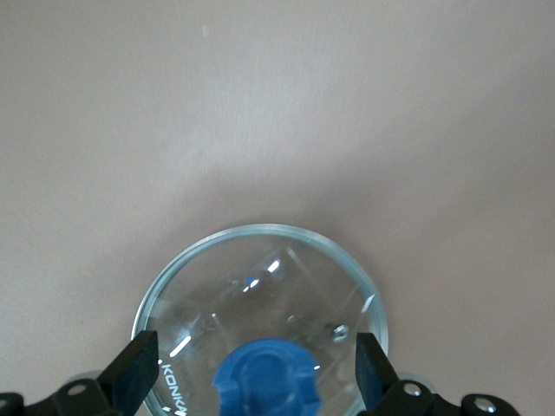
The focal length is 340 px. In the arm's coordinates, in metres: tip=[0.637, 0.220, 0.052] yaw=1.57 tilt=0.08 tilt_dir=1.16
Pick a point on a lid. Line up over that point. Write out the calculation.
Lid: at (258, 282)
Spot straight below the gripper: (258, 295)
Gap right in the picture ~ 0.001 m
Gap up in the picture ~ 0.008 m
Picture right, in the arm's axes = (cos(yaw), sin(yaw)) = (cos(1.57), sin(1.57)) = (0.001, 1.000)
Picture up, in the arm's axes = (-sin(yaw), cos(yaw)) = (-1.000, 0.001)
Move = gap right * picture right + gap up * picture up = 0.001 * (0.001, 1.000) + 0.008 * (-1.000, 0.001) = (-0.008, 0.001) m
New position = tip + move = (0.637, 0.220) + (-0.008, 0.001) = (0.629, 0.221) m
Length of the move = sqrt((-0.008)**2 + 0.001**2) = 0.008 m
Already lined up (within 0.02 m)? 0.008 < 0.02, so yes
